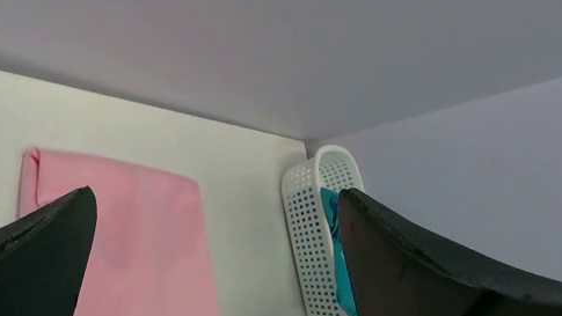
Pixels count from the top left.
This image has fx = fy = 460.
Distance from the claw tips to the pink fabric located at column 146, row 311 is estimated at 350 millimeters.
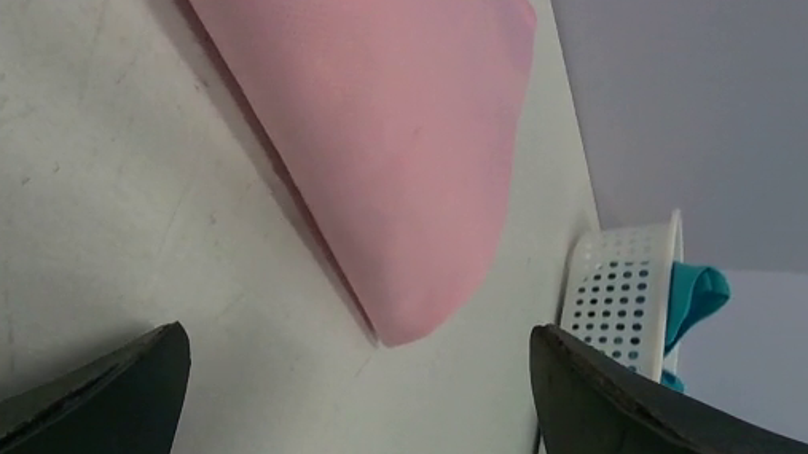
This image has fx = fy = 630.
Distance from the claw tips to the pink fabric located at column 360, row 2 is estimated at 84 millimeters.
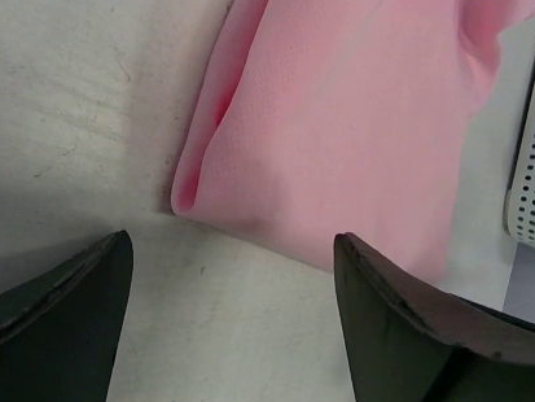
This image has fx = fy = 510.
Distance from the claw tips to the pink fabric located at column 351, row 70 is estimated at 82 millimeters.
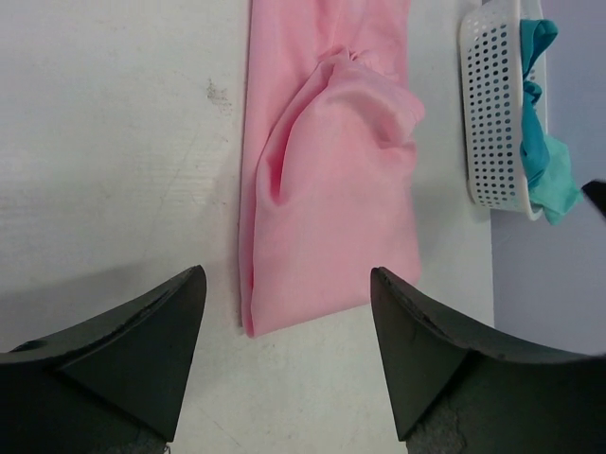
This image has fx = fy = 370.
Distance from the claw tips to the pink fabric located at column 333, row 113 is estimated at 145 millimeters.
